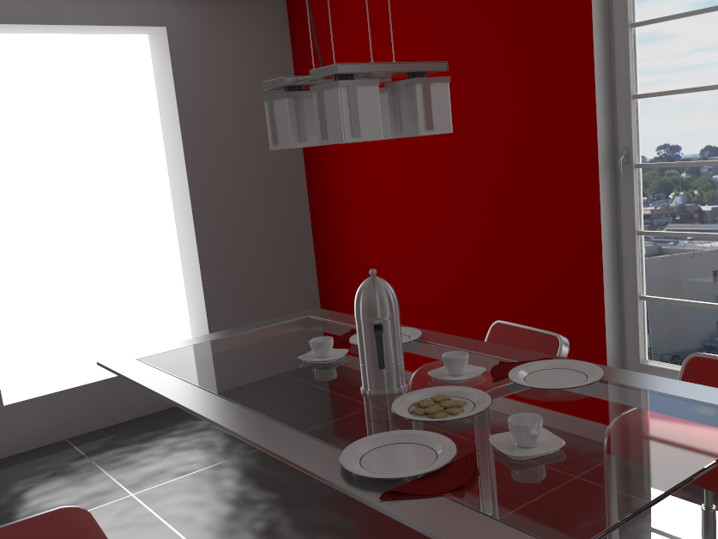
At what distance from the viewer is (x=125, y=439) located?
4495 mm

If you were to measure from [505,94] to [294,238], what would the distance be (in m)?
2.11

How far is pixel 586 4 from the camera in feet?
11.1

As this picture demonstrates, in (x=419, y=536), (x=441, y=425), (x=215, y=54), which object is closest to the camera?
(x=441, y=425)

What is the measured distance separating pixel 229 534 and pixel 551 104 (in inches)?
96.6

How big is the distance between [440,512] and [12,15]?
13.5ft

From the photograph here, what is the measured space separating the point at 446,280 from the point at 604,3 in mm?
1741

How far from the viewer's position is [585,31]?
3.42 m

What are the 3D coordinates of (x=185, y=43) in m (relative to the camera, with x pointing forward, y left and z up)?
(4.89, 1.10, 1.43)

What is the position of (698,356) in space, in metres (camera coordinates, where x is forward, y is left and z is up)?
(2.27, -1.03, -0.26)

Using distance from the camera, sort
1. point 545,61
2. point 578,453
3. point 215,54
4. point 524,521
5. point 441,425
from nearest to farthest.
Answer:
point 524,521
point 578,453
point 441,425
point 545,61
point 215,54

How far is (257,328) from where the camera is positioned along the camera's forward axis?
2.55 meters

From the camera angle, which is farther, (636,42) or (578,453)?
(636,42)

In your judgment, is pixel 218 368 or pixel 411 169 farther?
pixel 411 169

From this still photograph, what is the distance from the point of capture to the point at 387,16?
4.48 meters

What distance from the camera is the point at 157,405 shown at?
494cm

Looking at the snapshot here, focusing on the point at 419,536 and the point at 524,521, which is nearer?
the point at 524,521

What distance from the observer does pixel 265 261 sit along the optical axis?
210 inches

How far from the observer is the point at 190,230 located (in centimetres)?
507

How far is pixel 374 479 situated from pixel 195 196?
394 centimetres

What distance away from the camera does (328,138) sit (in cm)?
158

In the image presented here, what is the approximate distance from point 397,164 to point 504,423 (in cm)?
329

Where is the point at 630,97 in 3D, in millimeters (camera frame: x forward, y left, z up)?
(3419, -1229, 777)
